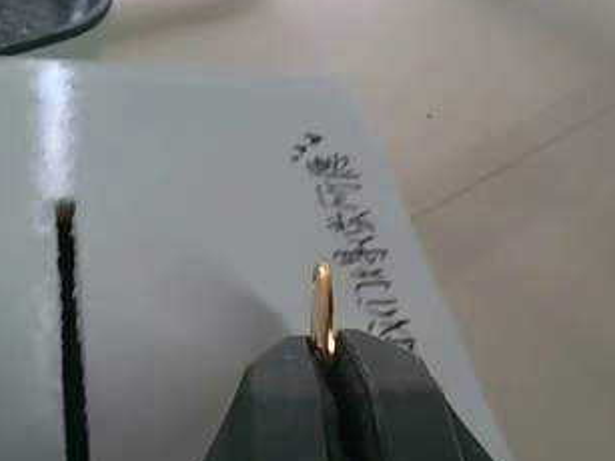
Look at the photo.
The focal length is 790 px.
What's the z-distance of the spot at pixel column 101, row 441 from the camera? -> 98 mm
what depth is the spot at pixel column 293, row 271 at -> 125 mm
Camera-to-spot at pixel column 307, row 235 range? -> 131 mm
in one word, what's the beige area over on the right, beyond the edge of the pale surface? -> floor
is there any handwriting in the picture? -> yes, there's some dark handwriting on the pale surface.
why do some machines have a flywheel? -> a flywheel stores spinning energy, which helps keep the machine's speed steady.
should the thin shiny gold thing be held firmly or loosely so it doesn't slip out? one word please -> firmly
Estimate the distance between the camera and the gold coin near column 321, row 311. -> 114 mm
